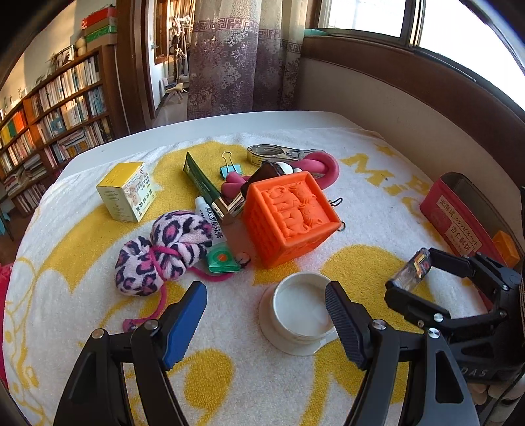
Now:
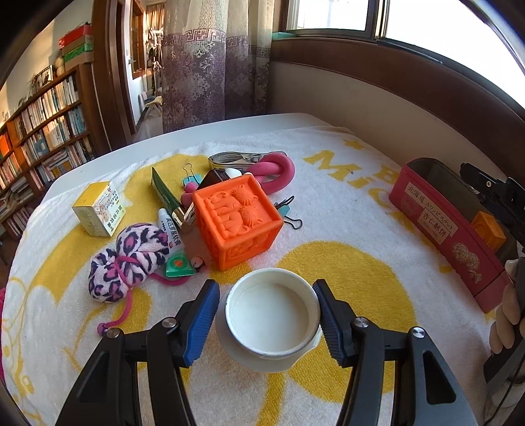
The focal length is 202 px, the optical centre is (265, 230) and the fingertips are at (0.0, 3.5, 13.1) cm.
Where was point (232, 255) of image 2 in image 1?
[286, 253]
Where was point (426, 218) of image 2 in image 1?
[454, 231]
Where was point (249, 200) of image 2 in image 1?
[308, 198]
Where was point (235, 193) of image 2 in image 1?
[294, 190]
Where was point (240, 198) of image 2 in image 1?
[300, 196]
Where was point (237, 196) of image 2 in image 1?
[296, 193]
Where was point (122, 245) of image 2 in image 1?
[161, 234]
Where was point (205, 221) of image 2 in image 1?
[262, 216]
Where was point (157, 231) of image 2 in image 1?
[201, 221]
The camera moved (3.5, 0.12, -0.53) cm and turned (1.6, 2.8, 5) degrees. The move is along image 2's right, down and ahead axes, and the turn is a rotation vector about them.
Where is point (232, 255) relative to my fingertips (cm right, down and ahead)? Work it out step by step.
Match in image 1: (286, 253)
Lens distortion: small
Corrected for the turn = (286, 253) rotated by (-1.6, -2.8, -5) degrees = (278, 257)
Disparity in x = 278 - 232 = 46 px
Pixels from centre = 278 - 265 = 13 px
Depth = (focal length × move right - pixels from centre × move ahead) / disparity = (202 × 3.5 - 13 × (-0.53)) / 46 = (707 - (-6.89)) / 46 = 713.89 / 46 = 15.5 cm
Right of the camera = (x - centre x) × depth / focal length = (232 - 265) × 15.5 / 202 = -2.5 cm
Down from the camera = (y - centre y) × depth / focal length = (255 - 230) × 15.5 / 202 = 1.9 cm
Offset = (right, down, depth) - fingertips = (-2.5, 1.9, 15.5) - (0.0, 3.5, 13.1) = (-2.5, -1.6, 2.4) cm
Between the fingers? no
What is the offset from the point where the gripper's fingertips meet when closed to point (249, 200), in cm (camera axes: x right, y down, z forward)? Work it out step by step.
Match in image 1: (308, 198)
Lens distortion: small
Corrected for the turn = (308, 198) rotated by (-1.6, -2.8, -5) degrees = (295, 201)
Disparity in x = 295 - 249 = 46 px
Pixels from centre = 295 - 265 = 30 px
Depth = (focal length × move right - pixels from centre × move ahead) / disparity = (202 × 3.5 - 30 × (-0.53)) / 46 = (707 - (-15.9)) / 46 = 722.9 / 46 = 15.7 cm
Right of the camera = (x - centre x) × depth / focal length = (249 - 265) × 15.7 / 202 = -1.2 cm
Down from the camera = (y - centre y) × depth / focal length = (200 - 230) × 15.7 / 202 = -2.3 cm
Offset = (right, down, depth) - fingertips = (-1.2, -2.3, 15.7) - (0.0, 3.5, 13.1) = (-1.2, -5.8, 2.6) cm
Between the fingers? no
